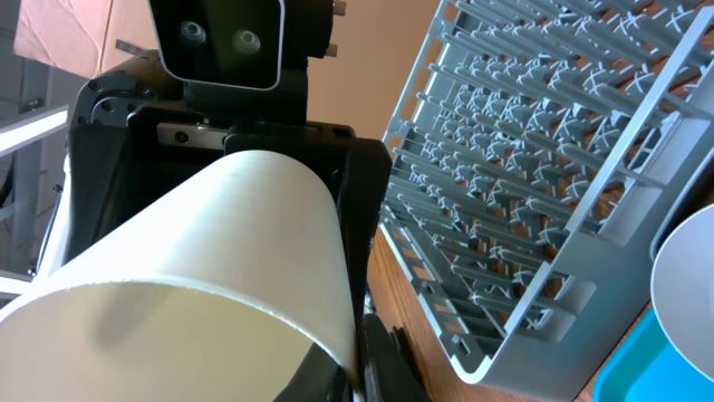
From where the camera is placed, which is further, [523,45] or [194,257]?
[523,45]

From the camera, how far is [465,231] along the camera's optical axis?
52.5 cm

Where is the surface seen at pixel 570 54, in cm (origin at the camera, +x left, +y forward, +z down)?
(-26.1, 43.2, -17.4)

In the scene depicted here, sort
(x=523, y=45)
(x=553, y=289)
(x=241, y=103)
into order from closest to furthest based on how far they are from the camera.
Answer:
(x=241, y=103), (x=553, y=289), (x=523, y=45)

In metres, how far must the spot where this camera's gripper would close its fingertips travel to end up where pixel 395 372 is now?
0.033

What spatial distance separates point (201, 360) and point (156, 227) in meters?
0.053

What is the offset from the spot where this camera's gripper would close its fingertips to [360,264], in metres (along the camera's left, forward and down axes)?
(-0.003, 0.030, -0.012)

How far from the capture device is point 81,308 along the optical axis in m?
0.085

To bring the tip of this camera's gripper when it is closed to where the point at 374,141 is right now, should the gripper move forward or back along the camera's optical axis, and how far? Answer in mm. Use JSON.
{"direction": "forward", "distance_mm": 65}

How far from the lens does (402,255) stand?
51.6 centimetres

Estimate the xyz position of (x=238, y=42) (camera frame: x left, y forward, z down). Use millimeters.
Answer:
(41, 129, -56)

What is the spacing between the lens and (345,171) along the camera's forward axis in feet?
0.480

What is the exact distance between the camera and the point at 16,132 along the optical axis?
303.8 cm

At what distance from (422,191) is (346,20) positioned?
0.423 m

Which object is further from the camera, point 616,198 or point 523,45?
point 523,45

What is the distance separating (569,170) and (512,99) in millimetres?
163

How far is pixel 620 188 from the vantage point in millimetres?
276

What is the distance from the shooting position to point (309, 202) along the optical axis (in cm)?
10.5

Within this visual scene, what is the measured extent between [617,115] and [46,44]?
3.216 ft

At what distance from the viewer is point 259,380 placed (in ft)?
0.346

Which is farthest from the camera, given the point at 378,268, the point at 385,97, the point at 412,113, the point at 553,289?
the point at 385,97

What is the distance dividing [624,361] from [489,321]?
0.444ft

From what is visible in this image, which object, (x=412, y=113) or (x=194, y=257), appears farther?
(x=412, y=113)

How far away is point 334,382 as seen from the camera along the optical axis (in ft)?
0.201

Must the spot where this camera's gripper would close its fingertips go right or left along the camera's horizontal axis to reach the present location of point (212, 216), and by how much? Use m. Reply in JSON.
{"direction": "left", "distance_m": 0.030}

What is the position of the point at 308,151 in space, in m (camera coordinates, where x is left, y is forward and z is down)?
(0.019, 0.153, -0.020)

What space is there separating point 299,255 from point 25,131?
4.219 m
